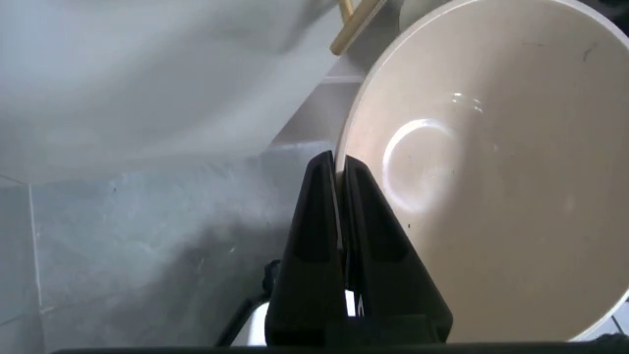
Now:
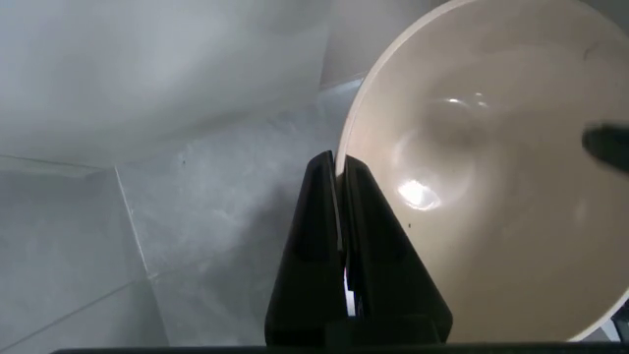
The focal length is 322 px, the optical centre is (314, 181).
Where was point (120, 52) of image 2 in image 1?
[143, 98]
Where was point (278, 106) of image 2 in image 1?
[229, 155]
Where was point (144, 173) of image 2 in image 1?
[65, 195]
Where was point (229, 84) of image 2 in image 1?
[204, 132]
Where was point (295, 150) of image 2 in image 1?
[230, 195]
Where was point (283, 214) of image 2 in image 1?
[209, 254]
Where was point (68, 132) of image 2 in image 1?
[31, 146]
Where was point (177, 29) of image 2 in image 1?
[198, 93]
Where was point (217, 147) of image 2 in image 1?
[154, 181]
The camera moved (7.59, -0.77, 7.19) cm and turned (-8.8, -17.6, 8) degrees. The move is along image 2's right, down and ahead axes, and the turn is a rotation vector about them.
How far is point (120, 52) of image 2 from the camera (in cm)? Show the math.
Same point in image 1: (143, 98)
Lens distortion: small
With the camera's turn undone = (143, 98) rotated by (8.8, 17.6, -8) degrees = (238, 72)
Shift in x = 238 - 120 = 118 px
Pixels from centre = 238 - 314 = -76 px
Depth = (focal length · move right - pixels from centre · move ahead) / shift = (322 · 7.59 - (-76) · 7.19) / 118 = (2443.98 - (-546.44)) / 118 = 2990.42 / 118 = 25.3 cm
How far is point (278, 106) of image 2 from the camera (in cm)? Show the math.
Same point in image 1: (229, 155)
Lens distortion: small
With the camera's turn undone = (229, 155) rotated by (8.8, 17.6, -8) degrees = (323, 111)
Shift in x = 323 - 278 = 45 px
Pixels from centre = 323 - 314 = 9 px
Depth = (focal length · move right - pixels from centre · move ahead) / shift = (322 · 7.59 - 9 · 7.19) / 45 = (2443.98 - 64.71) / 45 = 2379.27 / 45 = 52.9 cm
